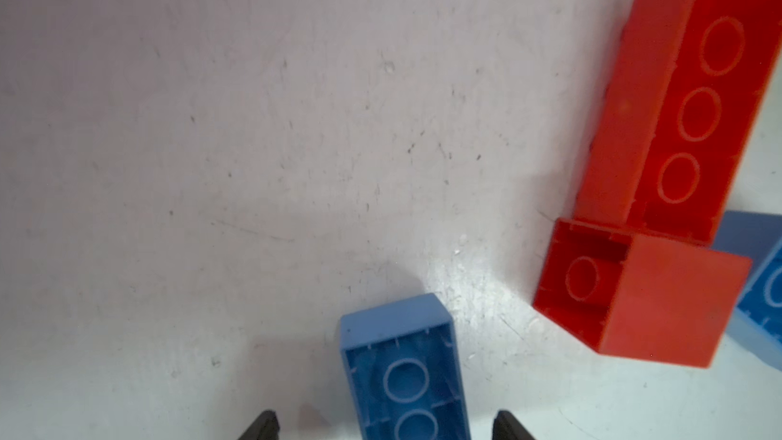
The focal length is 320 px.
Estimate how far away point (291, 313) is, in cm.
10.5
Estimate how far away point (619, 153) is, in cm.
9.3
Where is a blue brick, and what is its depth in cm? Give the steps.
Location: (400, 345)
Edge pixels: (360, 427), (465, 402)
Apparent size = sqrt((465 - 360)**2 + (427 - 402)**2) = 108 px
Real size ~ 3.1 cm
Depth = focal length * real size / apparent size = 320 * 3.1 / 108 = 9.2 cm
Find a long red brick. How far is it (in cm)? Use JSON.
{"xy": [682, 117], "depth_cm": 9.1}
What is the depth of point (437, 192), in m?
0.103
